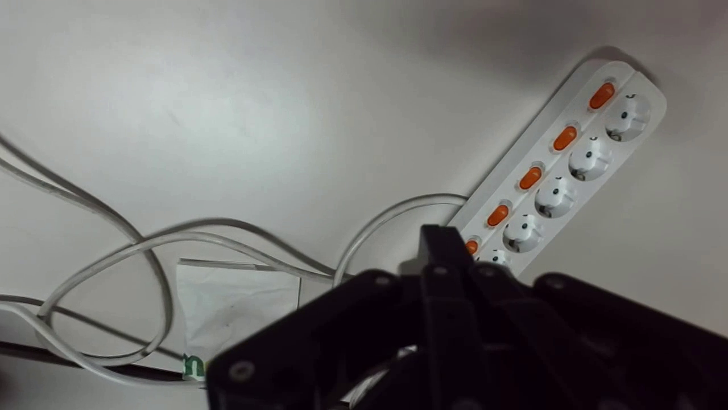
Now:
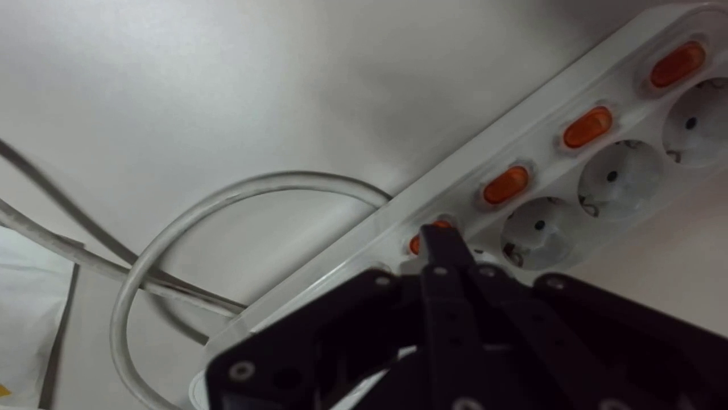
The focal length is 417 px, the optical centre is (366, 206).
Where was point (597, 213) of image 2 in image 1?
[585, 178]
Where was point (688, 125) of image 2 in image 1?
[623, 116]
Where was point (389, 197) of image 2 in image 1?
[466, 198]
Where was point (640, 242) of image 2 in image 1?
[623, 182]
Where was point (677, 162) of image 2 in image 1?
[618, 140]
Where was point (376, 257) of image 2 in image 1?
[470, 233]
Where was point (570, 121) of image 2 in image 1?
[554, 138]
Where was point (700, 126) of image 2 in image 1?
[630, 115]
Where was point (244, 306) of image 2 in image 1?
hidden
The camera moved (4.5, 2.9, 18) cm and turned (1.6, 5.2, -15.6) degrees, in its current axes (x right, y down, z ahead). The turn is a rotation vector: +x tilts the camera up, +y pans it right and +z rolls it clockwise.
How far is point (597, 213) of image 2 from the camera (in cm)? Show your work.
Same point in image 1: (585, 178)
Lens distortion: small
Without the rotation = (585, 178) rotated by (-1.6, -5.2, 15.6) degrees = (537, 243)
Parallax in x = 537 - 597 = -60 px
Pixels from centre = 537 - 366 = 171 px
Depth = (focal length × move right - pixels from centre × move ahead) / parallax = (417 × 4.5 - 171 × 18) / (-60) = (1876.5 - 3078) / (-60) = -1201.5 / (-60) = 20.0 cm
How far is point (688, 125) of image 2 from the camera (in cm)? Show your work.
Same point in image 1: (623, 116)
Lens distortion: small
Without the rotation = (623, 116) rotated by (-1.6, -5.2, 15.6) degrees = (585, 196)
Parallax in x = 585 - 688 = -103 px
Pixels from centre = 585 - 366 = 219 px
Depth = (focal length × move right - pixels from centre × move ahead) / parallax = (417 × 4.5 - 219 × 18) / (-103) = (1876.5 - 3942) / (-103) = -2065.5 / (-103) = 20.1 cm
